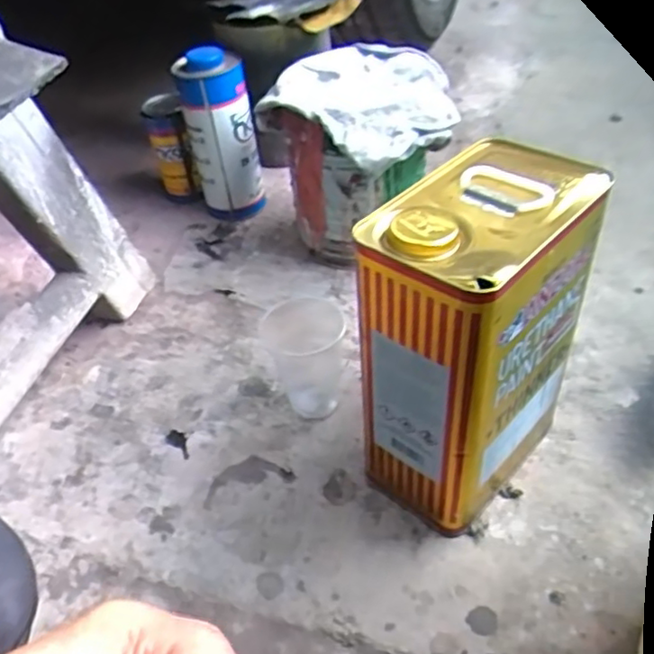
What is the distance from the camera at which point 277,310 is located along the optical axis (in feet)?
2.39

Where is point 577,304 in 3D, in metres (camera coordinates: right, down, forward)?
(0.185, -0.017, 0.476)

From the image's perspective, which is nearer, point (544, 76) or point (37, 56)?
point (37, 56)

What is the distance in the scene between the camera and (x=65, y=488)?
0.59 metres

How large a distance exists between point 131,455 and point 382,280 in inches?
13.36

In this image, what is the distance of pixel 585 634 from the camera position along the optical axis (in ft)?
1.48

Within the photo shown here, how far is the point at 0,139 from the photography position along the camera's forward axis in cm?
54.7

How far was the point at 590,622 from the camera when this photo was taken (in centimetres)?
45.8

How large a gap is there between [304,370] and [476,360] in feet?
0.99

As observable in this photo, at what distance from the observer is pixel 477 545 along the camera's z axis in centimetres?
50.8

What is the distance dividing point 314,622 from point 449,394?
20.7 cm

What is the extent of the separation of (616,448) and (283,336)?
13.53 inches

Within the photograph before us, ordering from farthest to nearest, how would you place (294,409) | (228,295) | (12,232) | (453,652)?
(12,232) → (228,295) → (294,409) → (453,652)

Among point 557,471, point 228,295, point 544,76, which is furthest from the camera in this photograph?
point 544,76

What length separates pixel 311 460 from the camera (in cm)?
58.6

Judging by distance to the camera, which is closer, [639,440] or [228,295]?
[639,440]

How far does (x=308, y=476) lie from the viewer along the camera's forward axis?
572 millimetres

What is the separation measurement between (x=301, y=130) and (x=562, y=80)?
0.67m

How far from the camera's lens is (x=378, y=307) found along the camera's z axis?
41.5 centimetres

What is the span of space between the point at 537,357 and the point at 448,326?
0.357ft

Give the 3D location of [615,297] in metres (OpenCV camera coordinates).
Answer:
(0.316, -0.032, 0.708)

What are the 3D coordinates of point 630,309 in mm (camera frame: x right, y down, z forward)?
(325, -19, 693)

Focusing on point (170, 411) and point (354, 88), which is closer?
point (170, 411)
